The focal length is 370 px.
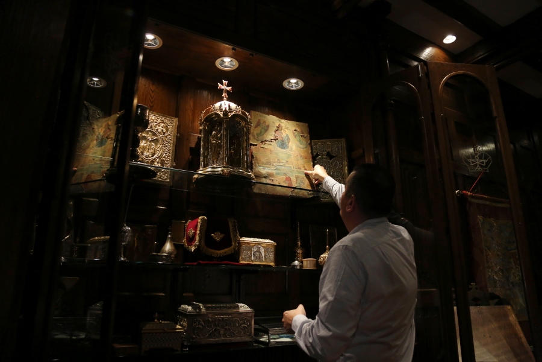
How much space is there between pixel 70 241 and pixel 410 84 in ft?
7.04

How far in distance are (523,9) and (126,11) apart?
3.09 meters

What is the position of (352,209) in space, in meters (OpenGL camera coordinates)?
(0.37, -0.13, -1.65)

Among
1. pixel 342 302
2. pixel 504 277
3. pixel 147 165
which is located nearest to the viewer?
pixel 342 302

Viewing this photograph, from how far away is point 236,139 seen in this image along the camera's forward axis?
237 cm

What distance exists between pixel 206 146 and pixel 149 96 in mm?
511

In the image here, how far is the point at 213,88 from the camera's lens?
2.68 m

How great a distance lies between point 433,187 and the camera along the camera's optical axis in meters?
2.21

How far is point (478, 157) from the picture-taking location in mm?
2479

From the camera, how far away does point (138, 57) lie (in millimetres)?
1581

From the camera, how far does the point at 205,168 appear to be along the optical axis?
7.43ft

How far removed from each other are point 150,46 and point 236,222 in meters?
1.22

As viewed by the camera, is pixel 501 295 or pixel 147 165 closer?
pixel 147 165

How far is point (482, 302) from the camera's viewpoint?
229 centimetres

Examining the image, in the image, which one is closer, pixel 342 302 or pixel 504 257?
pixel 342 302

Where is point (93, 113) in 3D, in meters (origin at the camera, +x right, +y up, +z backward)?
(-0.64, 0.25, -1.34)

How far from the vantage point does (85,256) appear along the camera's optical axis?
136cm

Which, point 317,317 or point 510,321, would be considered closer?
point 317,317

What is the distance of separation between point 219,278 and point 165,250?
44 centimetres

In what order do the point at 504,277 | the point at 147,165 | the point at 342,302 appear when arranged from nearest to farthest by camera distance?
the point at 342,302, the point at 147,165, the point at 504,277

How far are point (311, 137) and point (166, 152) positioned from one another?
4.07ft

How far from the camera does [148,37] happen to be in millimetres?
2205

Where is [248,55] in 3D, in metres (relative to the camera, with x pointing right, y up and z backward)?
(-0.15, 0.81, -2.40)
